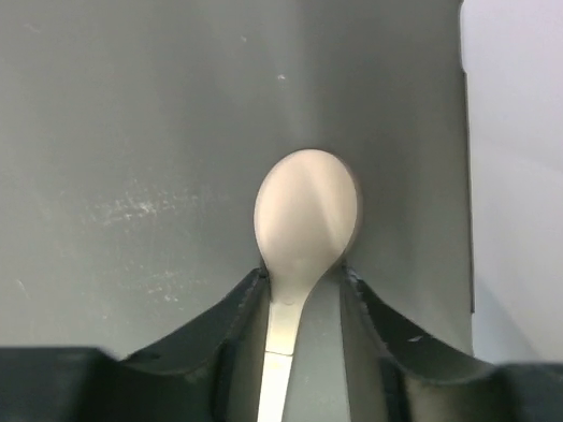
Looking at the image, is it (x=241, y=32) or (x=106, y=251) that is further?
(x=106, y=251)

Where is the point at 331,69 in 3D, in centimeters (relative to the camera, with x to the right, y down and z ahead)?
(1.5, -4.2, 12.5)

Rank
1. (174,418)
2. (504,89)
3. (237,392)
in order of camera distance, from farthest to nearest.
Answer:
(504,89) → (237,392) → (174,418)

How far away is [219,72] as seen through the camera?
0.13 meters

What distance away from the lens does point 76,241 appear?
0.15 m

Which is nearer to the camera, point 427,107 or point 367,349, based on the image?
point 367,349

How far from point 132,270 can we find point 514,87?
138mm

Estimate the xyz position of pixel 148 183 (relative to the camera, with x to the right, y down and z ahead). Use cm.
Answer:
(-4.3, -0.9, 14.0)

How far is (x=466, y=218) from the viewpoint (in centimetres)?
13.6

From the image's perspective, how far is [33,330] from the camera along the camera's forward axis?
6.37 inches

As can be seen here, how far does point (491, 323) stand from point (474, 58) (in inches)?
3.59

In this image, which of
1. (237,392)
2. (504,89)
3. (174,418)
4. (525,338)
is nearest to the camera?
(174,418)

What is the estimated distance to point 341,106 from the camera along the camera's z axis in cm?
12.8

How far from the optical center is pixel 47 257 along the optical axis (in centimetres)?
15.1

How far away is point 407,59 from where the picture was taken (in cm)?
12.2

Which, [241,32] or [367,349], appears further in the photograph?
[241,32]

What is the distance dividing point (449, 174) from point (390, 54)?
4.2cm

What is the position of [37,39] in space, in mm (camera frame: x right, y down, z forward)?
(-72, -51, 128)

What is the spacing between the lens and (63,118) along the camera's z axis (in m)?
0.14

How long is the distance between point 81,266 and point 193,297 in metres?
0.04

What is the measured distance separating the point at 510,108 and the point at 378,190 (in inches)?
1.82

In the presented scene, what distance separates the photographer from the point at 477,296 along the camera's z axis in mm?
143

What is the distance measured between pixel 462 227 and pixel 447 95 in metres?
0.04
